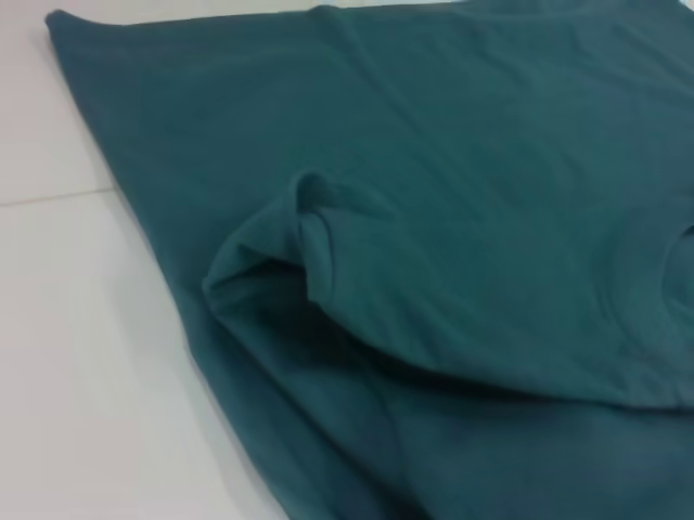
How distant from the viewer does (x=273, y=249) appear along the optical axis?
26.2 centimetres

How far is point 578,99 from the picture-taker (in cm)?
44.0

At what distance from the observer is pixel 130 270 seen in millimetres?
274

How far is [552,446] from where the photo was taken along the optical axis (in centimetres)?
23.6

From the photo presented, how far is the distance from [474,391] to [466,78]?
25.7 centimetres

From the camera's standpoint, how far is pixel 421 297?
0.279 metres

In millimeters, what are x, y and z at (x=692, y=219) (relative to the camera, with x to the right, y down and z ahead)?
(187, -24, 355)

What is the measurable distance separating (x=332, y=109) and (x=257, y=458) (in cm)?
22.6

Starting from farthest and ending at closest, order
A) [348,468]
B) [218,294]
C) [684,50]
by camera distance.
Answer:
[684,50] → [218,294] → [348,468]

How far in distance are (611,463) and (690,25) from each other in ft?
1.559

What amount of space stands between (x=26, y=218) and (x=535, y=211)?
241mm

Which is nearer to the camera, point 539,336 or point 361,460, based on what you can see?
point 361,460

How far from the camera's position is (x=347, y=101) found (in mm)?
394

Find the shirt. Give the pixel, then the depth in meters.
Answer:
(434, 217), 0.324 meters

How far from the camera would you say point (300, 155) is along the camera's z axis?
0.346 metres

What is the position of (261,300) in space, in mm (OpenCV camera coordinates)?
(-31, 15, 264)

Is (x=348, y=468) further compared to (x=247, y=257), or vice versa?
(x=247, y=257)

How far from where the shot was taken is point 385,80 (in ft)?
1.375
